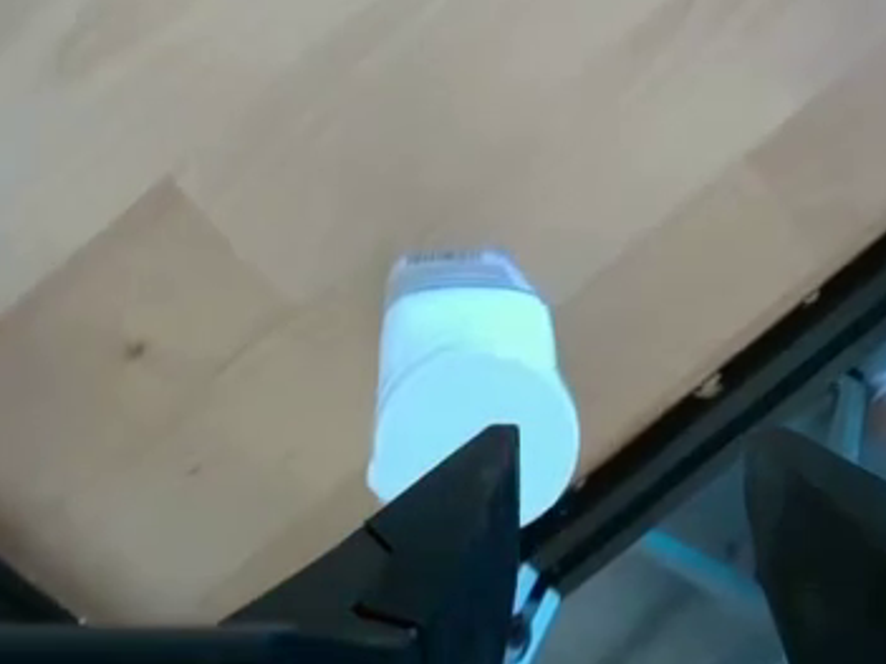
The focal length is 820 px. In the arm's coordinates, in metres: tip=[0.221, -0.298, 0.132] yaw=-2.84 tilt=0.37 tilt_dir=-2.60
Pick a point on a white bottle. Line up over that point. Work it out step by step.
White bottle: pixel (465, 377)
Spot straight below the gripper: (513, 364)
Error right in the picture ~ -0.008 m
Error up in the picture ~ -0.003 m
Picture right, in the arm's axes = (cos(yaw), sin(yaw)) = (cos(-2.84), sin(-2.84)) = (-0.955, -0.297)
Picture up, in the arm's axes = (-sin(yaw), cos(yaw)) = (0.297, -0.955)
Move = error right * picture right + error up * picture up = -0.008 * (-0.955, -0.297) + (-0.003) * (0.297, -0.955) = (0.007, 0.005) m
Goal = tip + move = (0.221, -0.298) + (0.007, 0.005) = (0.228, -0.293) m
Length of the move = sqrt(0.007**2 + 0.005**2) = 0.009 m
Lined up to begin with (within 0.02 m)? 0.009 < 0.02, so yes
